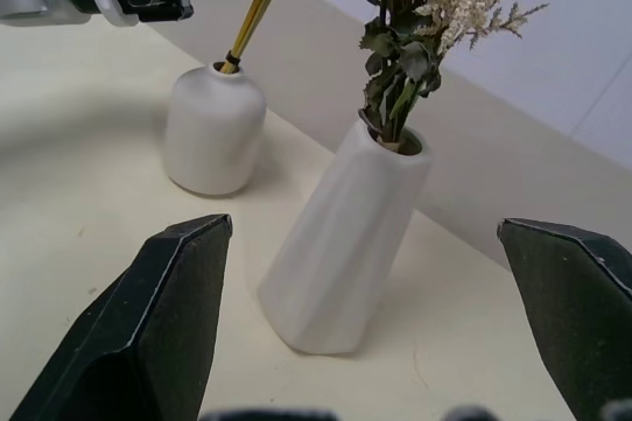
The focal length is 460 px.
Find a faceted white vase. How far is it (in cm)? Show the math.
Pixel: (321, 288)
Endpoints: (300, 217), (393, 258)
Span in pixels = sqrt((393 - 300)^2 + (258 - 217)^2) = 102 px
Physical span ≈ 6.0 cm
Depth = focal length * physical span / span in pixels = 460 * 6.0 / 102 = 27.1 cm
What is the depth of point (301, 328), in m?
0.284
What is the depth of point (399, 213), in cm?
25.2
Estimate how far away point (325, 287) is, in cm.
27.0
